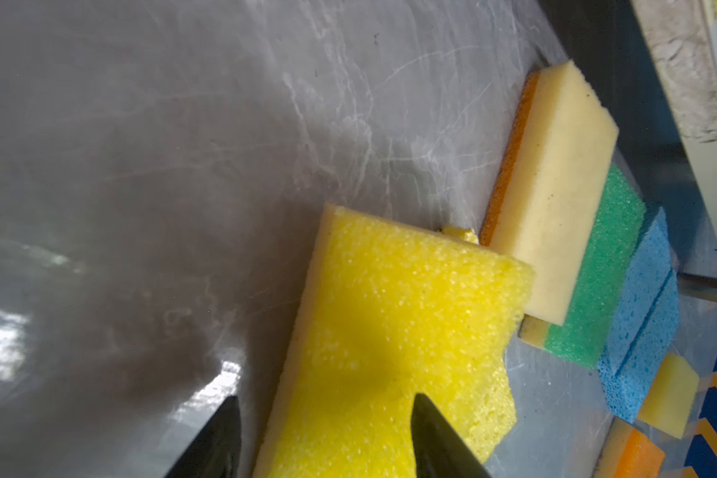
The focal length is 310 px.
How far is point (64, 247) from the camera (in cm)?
8.3
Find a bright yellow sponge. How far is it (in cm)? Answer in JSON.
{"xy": [414, 300], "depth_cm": 9.3}
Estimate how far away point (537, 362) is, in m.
0.220
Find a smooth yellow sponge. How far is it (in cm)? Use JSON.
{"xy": [666, 407], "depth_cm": 31.4}
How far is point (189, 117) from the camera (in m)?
0.094
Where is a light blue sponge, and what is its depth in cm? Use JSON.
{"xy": [626, 384], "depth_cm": 27.1}
